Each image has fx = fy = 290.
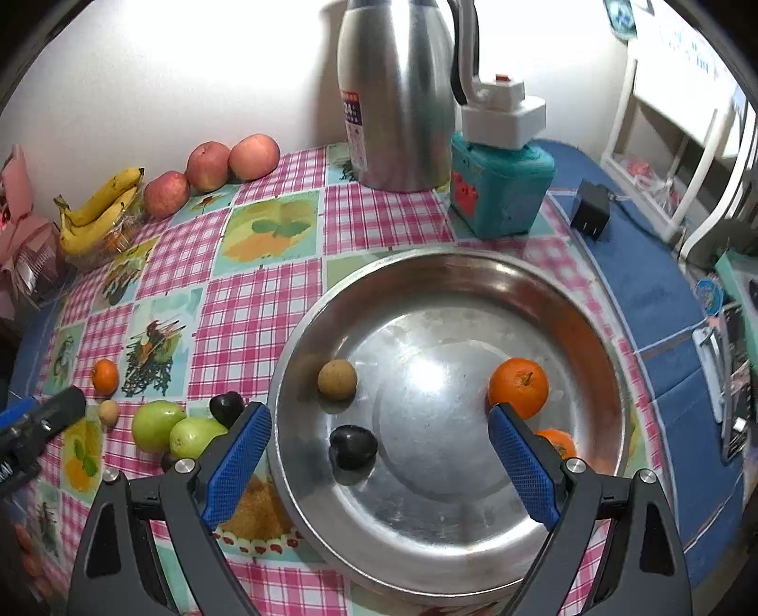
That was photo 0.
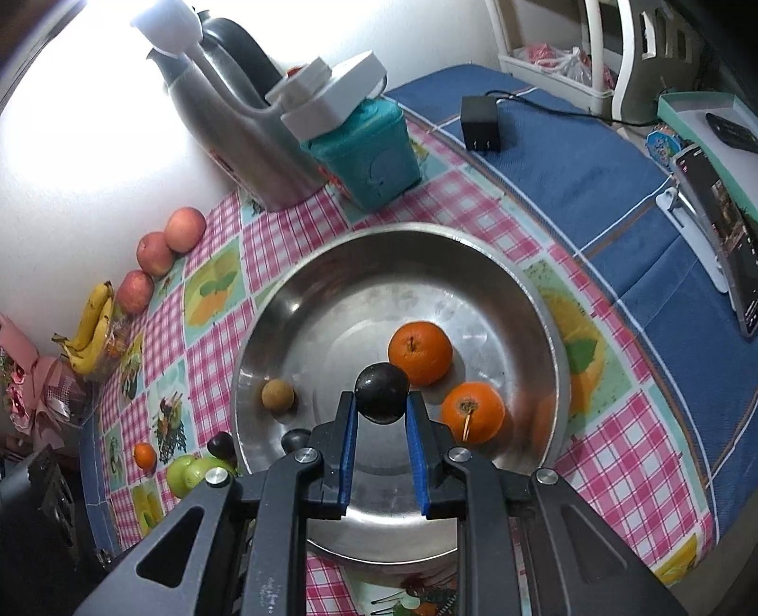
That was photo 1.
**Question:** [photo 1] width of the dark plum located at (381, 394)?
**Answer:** 2.2 cm.

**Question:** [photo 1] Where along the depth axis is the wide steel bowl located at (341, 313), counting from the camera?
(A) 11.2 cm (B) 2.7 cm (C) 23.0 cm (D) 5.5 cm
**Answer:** C

